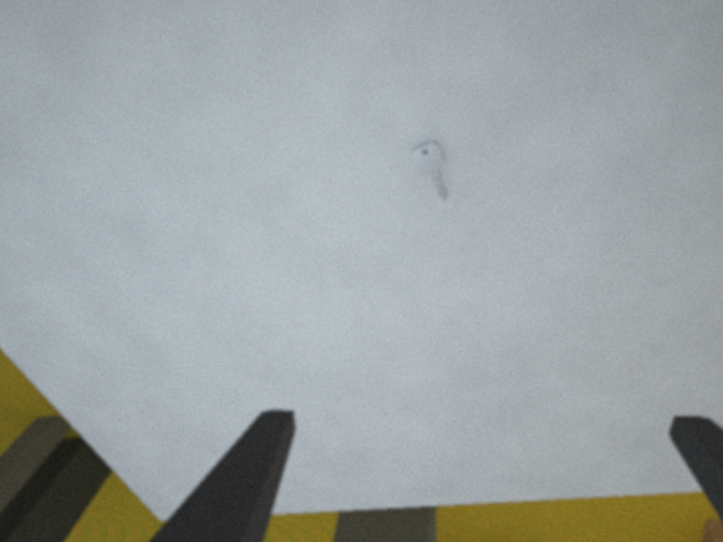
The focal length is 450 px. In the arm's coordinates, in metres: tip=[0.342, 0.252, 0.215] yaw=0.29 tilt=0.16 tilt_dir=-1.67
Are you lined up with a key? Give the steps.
Key: pixel (431, 165)
Where the gripper would land: (457, 108)
Gap right in the picture ≈ -0.016 m
Gap up in the picture ≈ -0.039 m
Picture right, in the arm's axes = (cos(yaw), sin(yaw)) = (cos(0.29), sin(0.29)) = (0.958, 0.286)
Picture up, in the arm's axes = (-sin(yaw), cos(yaw)) = (-0.286, 0.958)
Move = gap right × picture right + gap up × picture up = -0.016 × (0.958, 0.286) + (-0.039) × (-0.286, 0.958) = (-0.004, -0.042) m
Goal = tip + move = (0.342, 0.252) + (-0.004, -0.042) = (0.338, 0.210) m
Length of the move = √((-0.004)² + (-0.042)²) = 0.042 m
Lined up (within 0.02 m)? 0.042 ≥ 0.02, so no
